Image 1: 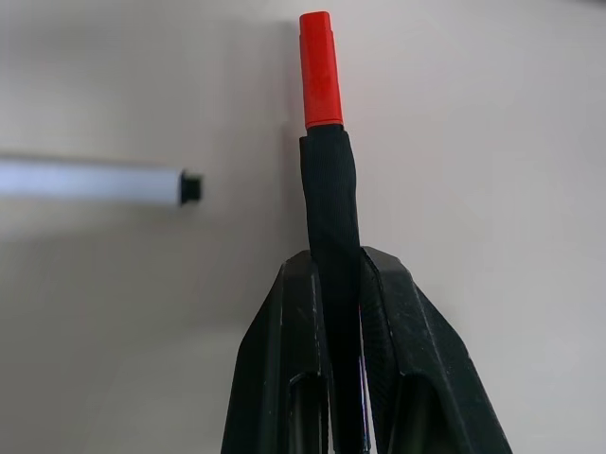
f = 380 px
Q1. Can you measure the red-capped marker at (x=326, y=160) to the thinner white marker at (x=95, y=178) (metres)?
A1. 0.06 m

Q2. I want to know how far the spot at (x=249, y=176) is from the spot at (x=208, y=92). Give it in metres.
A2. 0.03 m

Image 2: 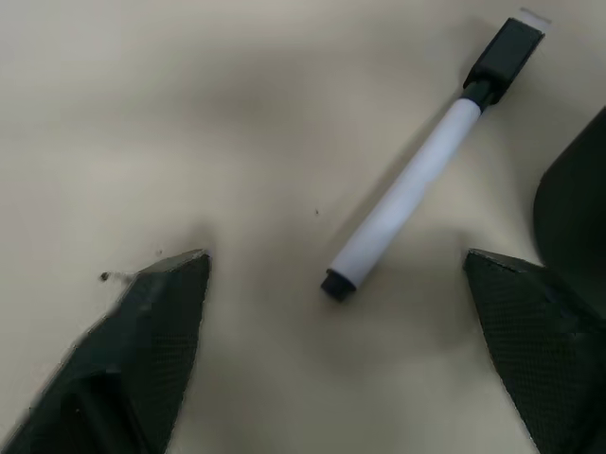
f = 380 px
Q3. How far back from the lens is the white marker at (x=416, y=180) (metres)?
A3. 0.10 m

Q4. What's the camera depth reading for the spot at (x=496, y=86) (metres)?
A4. 0.11 m

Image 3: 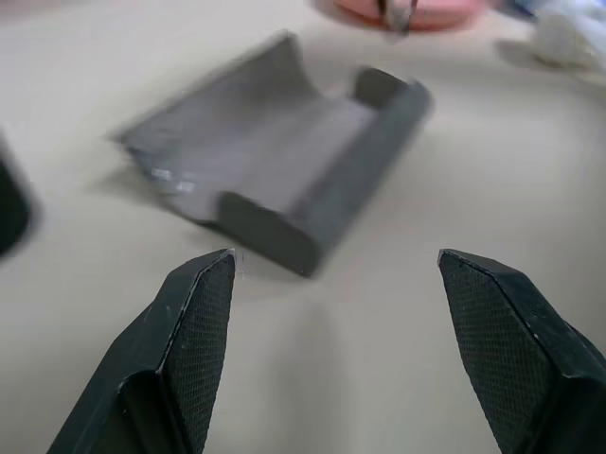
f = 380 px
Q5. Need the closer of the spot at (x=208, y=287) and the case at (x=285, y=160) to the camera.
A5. the spot at (x=208, y=287)

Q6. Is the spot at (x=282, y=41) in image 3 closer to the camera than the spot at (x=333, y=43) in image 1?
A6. no

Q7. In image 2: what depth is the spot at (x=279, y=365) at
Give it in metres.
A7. 0.09 m

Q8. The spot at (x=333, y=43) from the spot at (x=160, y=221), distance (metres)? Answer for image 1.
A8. 0.07 m

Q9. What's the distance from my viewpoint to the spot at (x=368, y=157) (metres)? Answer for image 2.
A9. 0.11 m

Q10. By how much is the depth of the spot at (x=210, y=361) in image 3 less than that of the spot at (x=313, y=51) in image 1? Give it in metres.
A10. 0.03 m

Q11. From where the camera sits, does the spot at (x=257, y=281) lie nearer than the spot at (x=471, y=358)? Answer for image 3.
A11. no

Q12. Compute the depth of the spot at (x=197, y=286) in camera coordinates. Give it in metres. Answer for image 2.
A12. 0.09 m

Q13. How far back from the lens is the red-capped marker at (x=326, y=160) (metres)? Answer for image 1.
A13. 0.10 m

